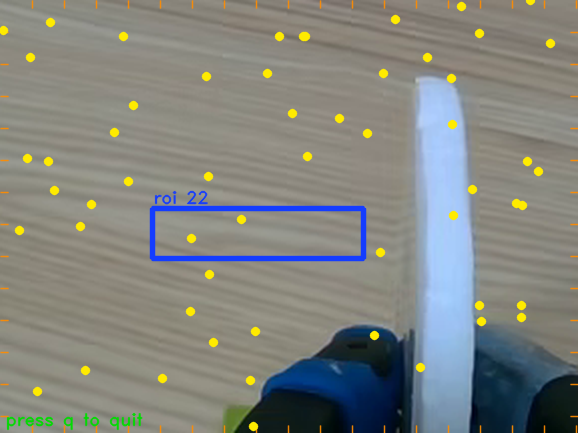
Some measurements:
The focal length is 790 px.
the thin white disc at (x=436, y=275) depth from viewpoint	112 mm
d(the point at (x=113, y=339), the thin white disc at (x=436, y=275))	105 mm
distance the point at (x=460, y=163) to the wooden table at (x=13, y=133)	153 mm
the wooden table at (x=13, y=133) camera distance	234 mm
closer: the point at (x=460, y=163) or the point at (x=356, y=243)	the point at (x=460, y=163)
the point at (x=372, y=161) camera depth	223 mm
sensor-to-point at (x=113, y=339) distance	192 mm
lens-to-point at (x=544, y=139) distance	225 mm
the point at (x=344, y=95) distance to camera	238 mm
